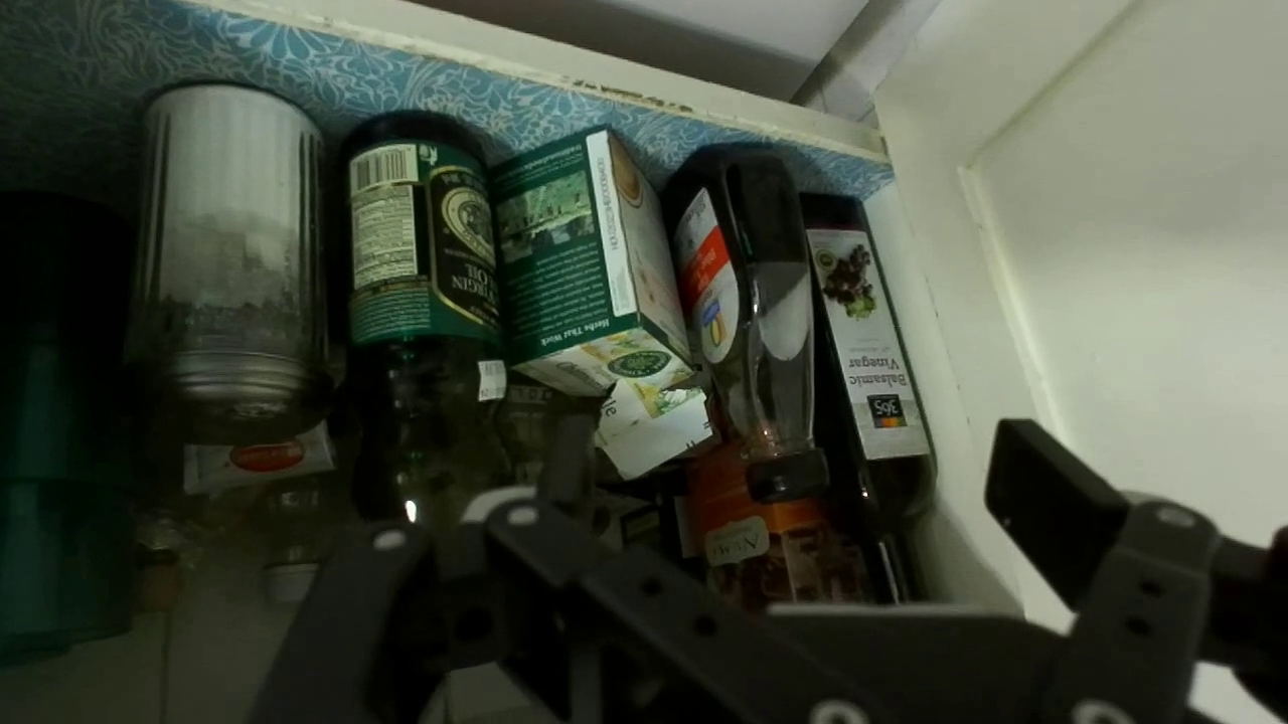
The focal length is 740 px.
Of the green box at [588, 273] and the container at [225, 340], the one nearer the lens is the container.
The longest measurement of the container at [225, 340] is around 14.6 cm.
